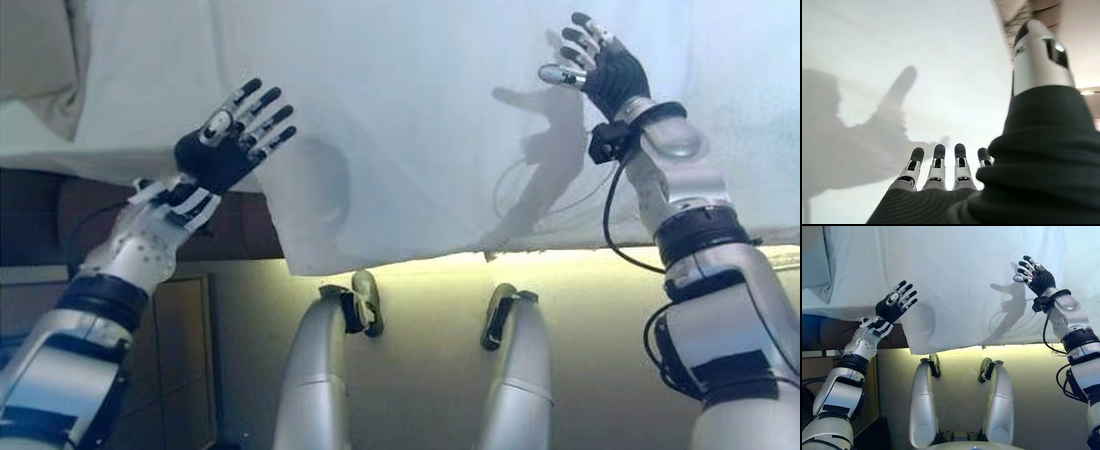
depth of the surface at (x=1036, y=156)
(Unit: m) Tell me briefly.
The camera is 0.053 m from the surface at (x=1036, y=156).
